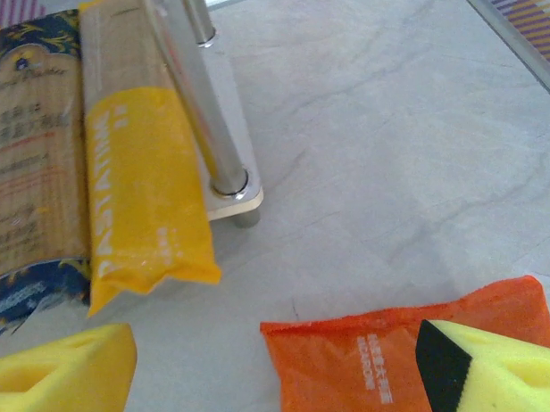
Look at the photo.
Which of the spot at pixel column 102, row 11 and the spot at pixel column 95, row 348 is the camera farther from?
[A] the spot at pixel column 102, row 11
[B] the spot at pixel column 95, row 348
[A] the spot at pixel column 102, row 11
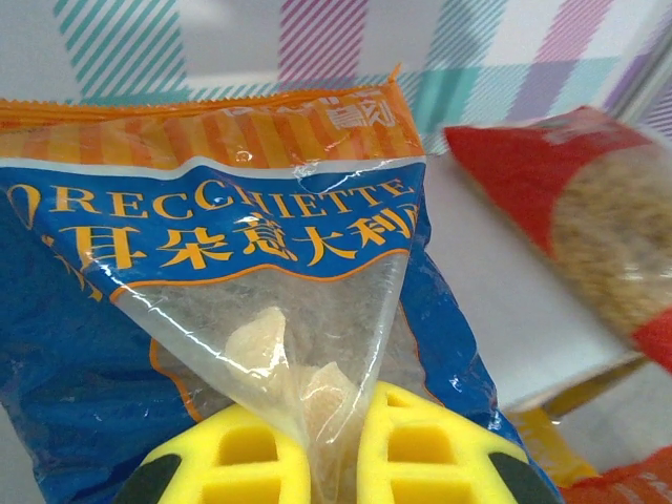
Which of the spot at pixel column 154, row 281 and the spot at pixel column 550, row 274 is the camera farther from?
[A] the spot at pixel column 550, row 274
[B] the spot at pixel column 154, row 281
[A] the spot at pixel column 550, row 274
